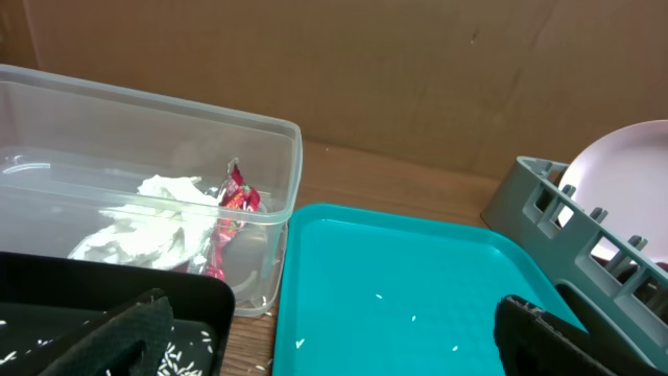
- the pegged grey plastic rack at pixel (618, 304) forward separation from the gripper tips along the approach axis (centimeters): 16.9
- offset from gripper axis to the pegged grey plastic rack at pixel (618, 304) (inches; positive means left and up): -10.7, -6.6
